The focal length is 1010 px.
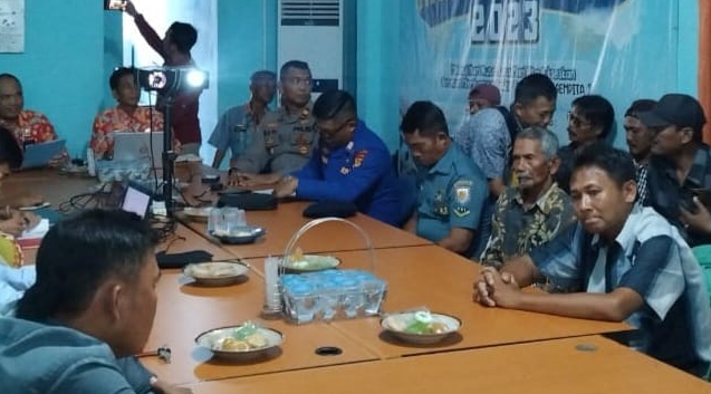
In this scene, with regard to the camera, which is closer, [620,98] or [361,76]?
[620,98]

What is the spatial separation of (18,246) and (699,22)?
289cm

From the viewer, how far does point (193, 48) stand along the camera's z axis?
7.57 metres

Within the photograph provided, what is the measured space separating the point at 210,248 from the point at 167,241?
0.61 ft

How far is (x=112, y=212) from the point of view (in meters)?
1.73

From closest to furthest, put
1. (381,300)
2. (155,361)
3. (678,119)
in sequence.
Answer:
(155,361), (381,300), (678,119)

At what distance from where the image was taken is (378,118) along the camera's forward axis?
7335 millimetres

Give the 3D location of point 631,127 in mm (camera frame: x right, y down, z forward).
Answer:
(1173, -296, 4337)

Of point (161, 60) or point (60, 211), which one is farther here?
point (161, 60)

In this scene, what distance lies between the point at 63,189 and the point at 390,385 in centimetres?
314

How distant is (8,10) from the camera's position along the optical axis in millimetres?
6198

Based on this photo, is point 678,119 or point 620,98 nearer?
point 678,119

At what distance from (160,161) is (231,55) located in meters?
2.70

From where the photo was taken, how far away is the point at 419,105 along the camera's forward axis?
4.24 m

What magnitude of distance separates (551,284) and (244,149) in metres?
3.38

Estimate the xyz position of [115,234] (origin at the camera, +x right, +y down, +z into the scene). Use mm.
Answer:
(-390, 62, 1623)

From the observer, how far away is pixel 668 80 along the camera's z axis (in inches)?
176

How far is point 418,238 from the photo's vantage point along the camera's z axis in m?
3.89

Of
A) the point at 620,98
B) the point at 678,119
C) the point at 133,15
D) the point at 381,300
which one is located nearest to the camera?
the point at 381,300

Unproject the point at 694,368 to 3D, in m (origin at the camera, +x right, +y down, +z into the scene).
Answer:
(0.91, 0.46, 2.77)

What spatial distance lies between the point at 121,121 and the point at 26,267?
3.05m

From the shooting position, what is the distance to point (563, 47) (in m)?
5.17

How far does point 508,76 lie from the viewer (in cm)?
570
